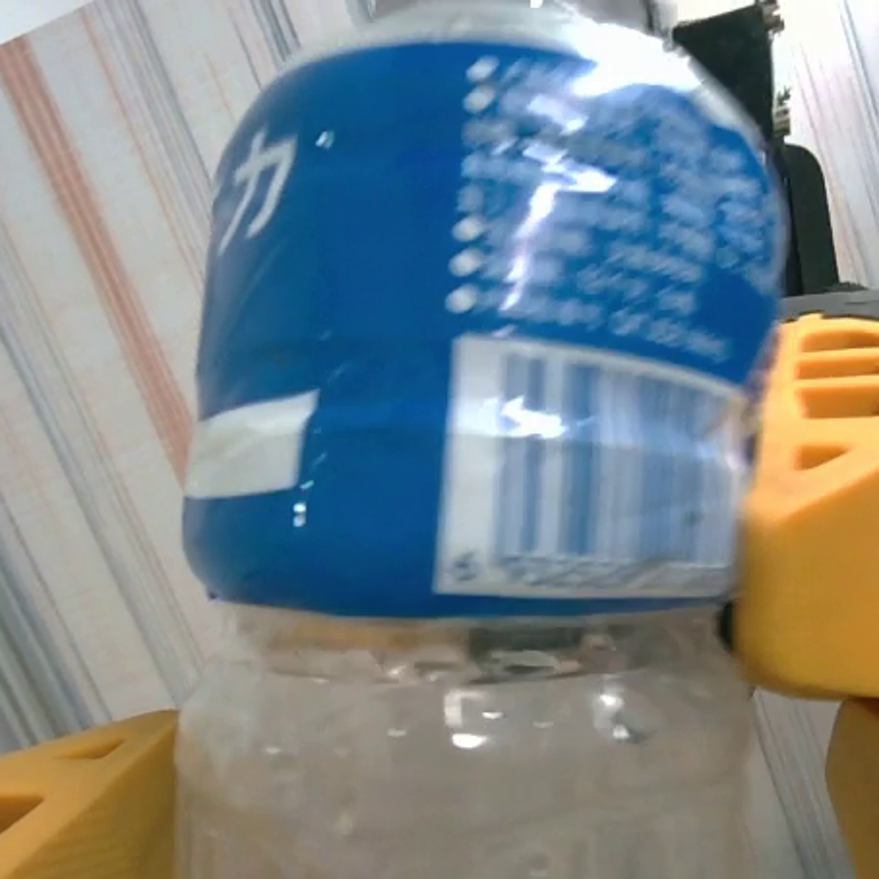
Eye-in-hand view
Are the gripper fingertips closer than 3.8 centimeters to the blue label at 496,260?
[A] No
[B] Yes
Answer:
[A]
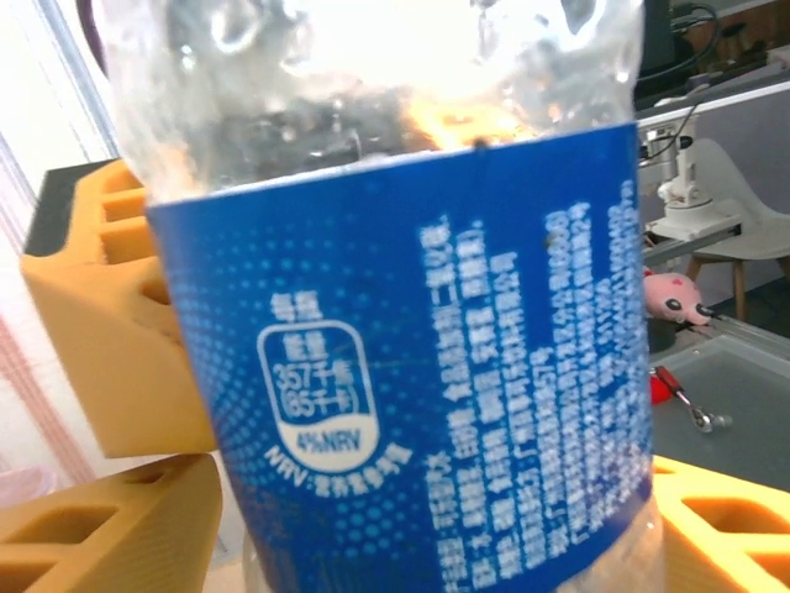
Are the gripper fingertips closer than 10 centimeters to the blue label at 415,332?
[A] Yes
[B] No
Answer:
[A]
